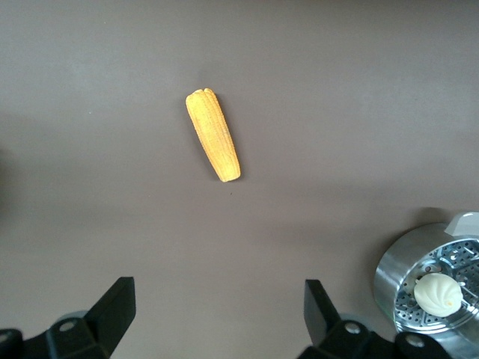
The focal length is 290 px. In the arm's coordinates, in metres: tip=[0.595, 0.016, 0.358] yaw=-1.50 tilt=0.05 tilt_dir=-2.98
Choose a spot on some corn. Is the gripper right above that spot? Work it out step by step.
Corn: at (203, 108)
Going straight down, the gripper lands at: (232, 180)
Error right in the image ≈ -0.041 m
Error up in the image ≈ 0.122 m
Image right, in the arm's axes = (cos(yaw), sin(yaw)) = (cos(-1.50), sin(-1.50)) = (0.071, -0.997)
Image up, in the arm's axes = (-sin(yaw), cos(yaw)) = (0.997, 0.071)
Move = error right × image right + error up × image up = -0.041 × (0.071, -0.997) + 0.122 × (0.997, 0.071) = (0.119, 0.050) m
Target = tip + move = (0.595, 0.016) + (0.119, 0.050) = (0.714, 0.066) m
Distance to move = √(0.119² + 0.050²) = 0.129 m
Lined up (within 0.02 m)? 0.129 ≥ 0.02, so no
